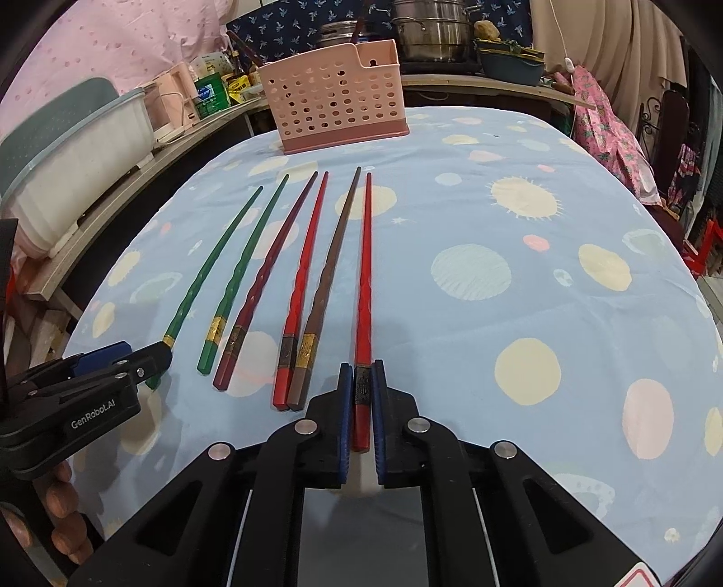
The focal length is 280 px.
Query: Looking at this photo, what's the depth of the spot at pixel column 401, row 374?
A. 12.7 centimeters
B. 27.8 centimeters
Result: A
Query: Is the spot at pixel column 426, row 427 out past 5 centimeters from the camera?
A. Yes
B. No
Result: A
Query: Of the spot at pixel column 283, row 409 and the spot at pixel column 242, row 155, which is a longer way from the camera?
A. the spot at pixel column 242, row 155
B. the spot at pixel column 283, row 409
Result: A
